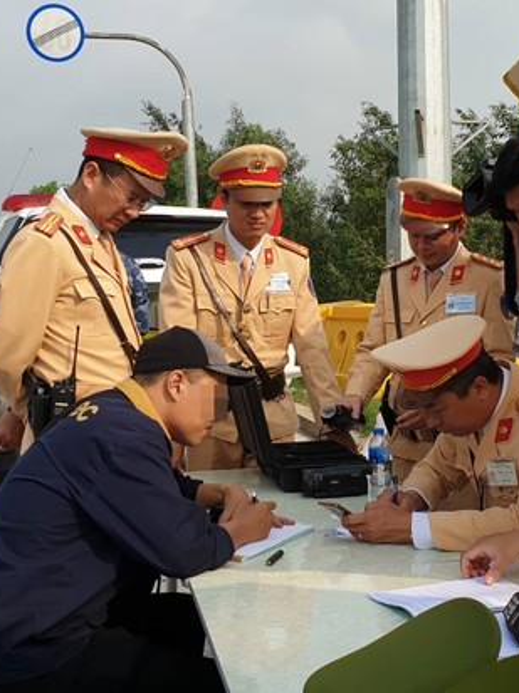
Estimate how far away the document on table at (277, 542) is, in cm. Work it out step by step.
Edge pixels: (233, 559), (306, 524)
True size ≈ 21.0 cm
Size in the image = √((306 − 233)² + (559 − 524)²) = 81 px
Focal length ≈ 960 px
Depth = focal length × true size ÷ size in the image = 960 × 21.0 ÷ 81 = 248.9 cm
